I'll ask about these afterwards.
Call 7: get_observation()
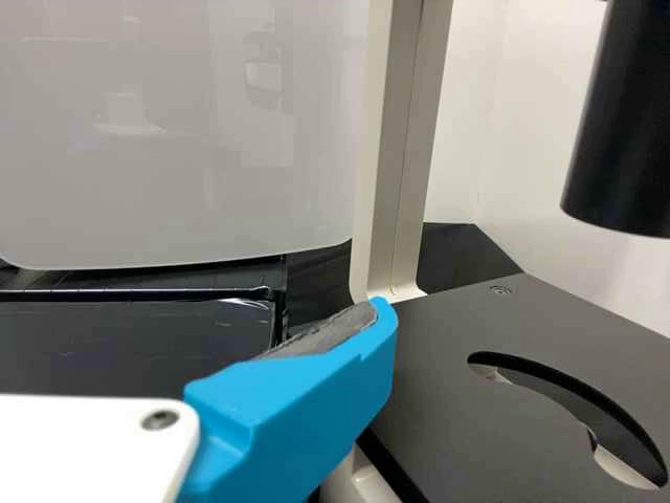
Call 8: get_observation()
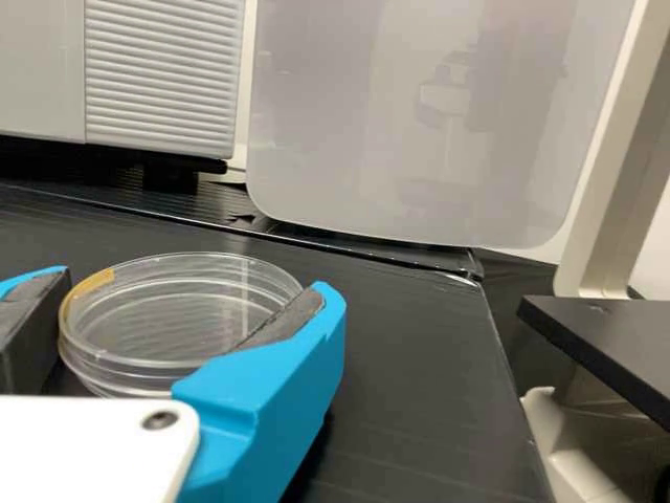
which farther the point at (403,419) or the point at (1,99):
the point at (1,99)
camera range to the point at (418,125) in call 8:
10.2 inches
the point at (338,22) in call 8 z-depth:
9.4 inches
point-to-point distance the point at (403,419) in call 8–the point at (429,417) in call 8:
0.3 inches
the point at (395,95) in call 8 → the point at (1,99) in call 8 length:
10.0 inches
